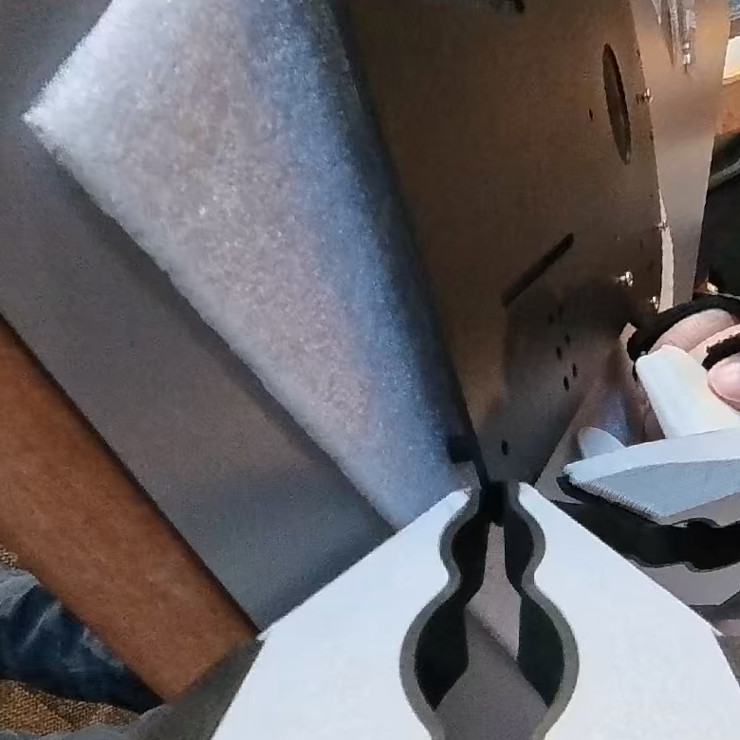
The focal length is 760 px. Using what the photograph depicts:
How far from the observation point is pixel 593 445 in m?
0.224

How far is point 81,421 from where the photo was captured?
92 mm

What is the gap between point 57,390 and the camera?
0.091 meters

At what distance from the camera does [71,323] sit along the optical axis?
0.093m

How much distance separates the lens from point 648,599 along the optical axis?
0.304 feet

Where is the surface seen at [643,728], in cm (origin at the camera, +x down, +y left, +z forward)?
(3.8, -2.9, 7.2)

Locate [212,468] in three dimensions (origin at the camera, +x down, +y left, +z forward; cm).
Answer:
(1.4, 2.0, 10.5)

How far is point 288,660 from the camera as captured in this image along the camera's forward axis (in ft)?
0.293

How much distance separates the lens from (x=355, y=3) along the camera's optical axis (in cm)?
13.0

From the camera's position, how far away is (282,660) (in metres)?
0.089

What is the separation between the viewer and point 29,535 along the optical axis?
4.26 inches
